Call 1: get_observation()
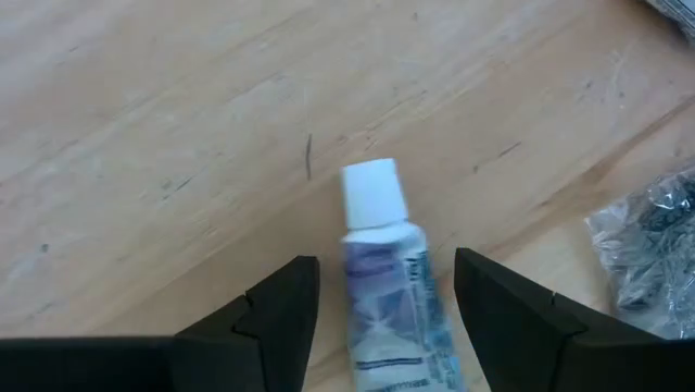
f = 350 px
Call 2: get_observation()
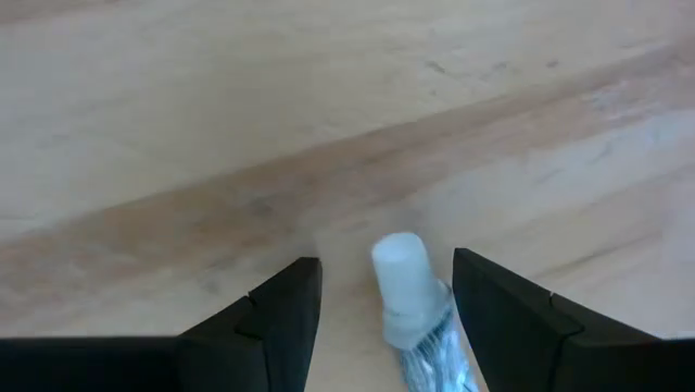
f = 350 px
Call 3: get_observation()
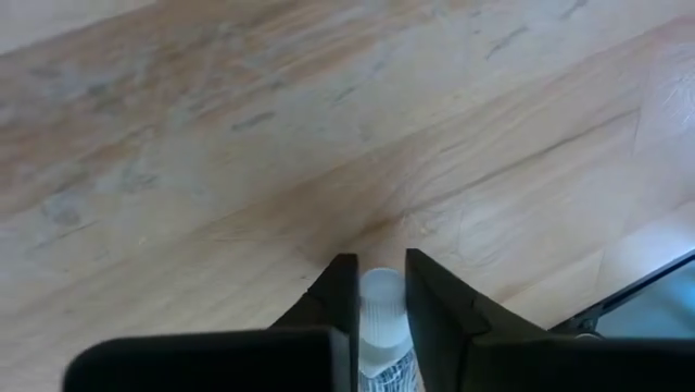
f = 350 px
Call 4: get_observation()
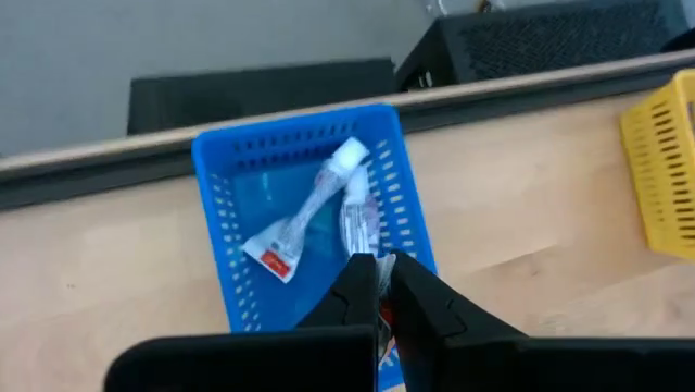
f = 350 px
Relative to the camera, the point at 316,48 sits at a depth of 114.1 cm.
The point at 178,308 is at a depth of 21.7 cm.
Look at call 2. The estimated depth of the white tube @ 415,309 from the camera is 9.6 cm.
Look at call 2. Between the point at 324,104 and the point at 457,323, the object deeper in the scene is the point at 457,323.
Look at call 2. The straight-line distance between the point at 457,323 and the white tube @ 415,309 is 1.9 cm.
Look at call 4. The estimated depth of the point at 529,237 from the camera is 27.9 cm.
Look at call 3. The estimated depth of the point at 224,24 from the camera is 6.8 cm.
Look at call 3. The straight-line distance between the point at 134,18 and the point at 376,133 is 5.5 cm.
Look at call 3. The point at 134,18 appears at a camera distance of 6.3 cm.
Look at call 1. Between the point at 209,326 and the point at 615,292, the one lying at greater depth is the point at 615,292.
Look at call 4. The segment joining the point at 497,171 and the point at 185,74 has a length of 54.1 cm.
